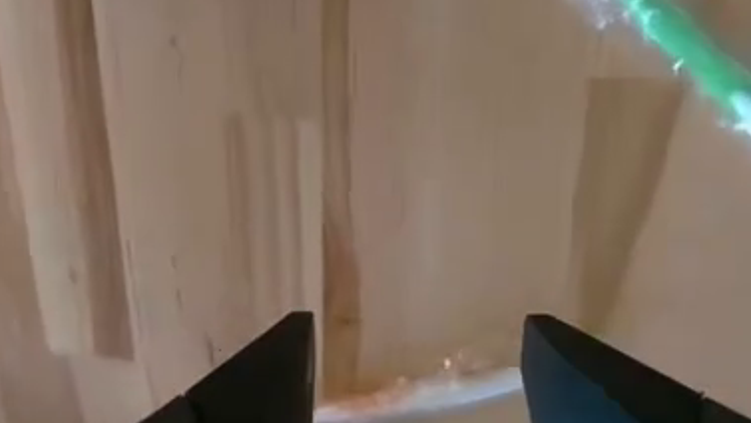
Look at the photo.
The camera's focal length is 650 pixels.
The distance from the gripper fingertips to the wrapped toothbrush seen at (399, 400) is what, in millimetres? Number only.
162
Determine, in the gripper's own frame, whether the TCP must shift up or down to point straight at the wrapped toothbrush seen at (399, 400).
down
